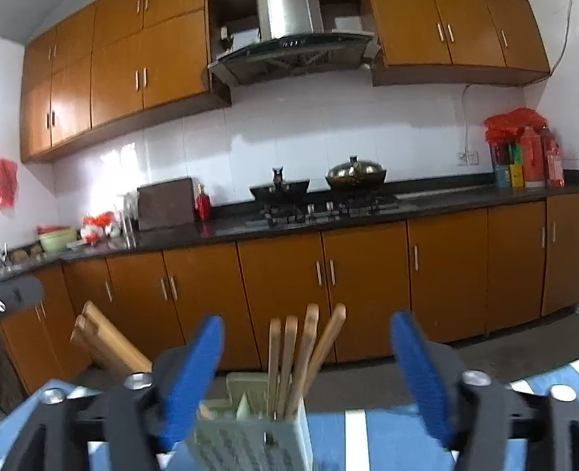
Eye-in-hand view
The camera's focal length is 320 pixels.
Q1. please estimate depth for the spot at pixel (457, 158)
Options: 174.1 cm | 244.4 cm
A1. 174.1 cm

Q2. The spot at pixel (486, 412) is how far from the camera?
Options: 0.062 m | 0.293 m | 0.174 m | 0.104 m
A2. 0.062 m

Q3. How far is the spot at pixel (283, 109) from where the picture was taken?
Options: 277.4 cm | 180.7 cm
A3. 180.7 cm

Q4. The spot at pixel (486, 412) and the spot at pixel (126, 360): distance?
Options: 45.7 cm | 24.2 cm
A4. 24.2 cm

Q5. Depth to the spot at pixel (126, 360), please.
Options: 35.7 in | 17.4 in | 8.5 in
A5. 8.5 in

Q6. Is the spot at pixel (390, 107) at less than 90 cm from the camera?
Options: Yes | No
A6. No

